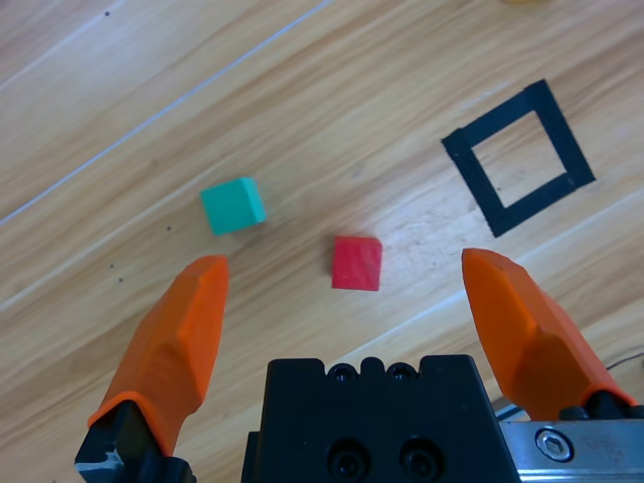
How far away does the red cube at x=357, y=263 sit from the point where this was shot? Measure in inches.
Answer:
~13.0 in
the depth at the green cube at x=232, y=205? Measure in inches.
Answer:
~12.8 in
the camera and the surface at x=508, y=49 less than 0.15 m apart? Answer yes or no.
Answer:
no
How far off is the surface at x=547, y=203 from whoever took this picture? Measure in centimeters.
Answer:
~35.4 cm
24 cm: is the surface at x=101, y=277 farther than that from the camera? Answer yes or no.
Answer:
yes
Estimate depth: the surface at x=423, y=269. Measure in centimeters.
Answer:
~36.7 cm
